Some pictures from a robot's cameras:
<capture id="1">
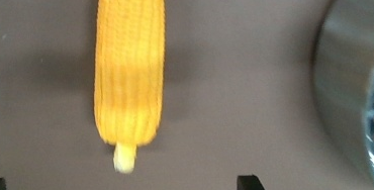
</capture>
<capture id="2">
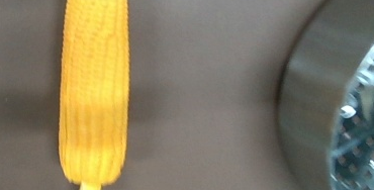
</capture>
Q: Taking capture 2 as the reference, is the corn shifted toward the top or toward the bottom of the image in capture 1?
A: Toward the top.
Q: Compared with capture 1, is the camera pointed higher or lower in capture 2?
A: Higher.
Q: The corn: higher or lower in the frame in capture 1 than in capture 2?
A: Higher.
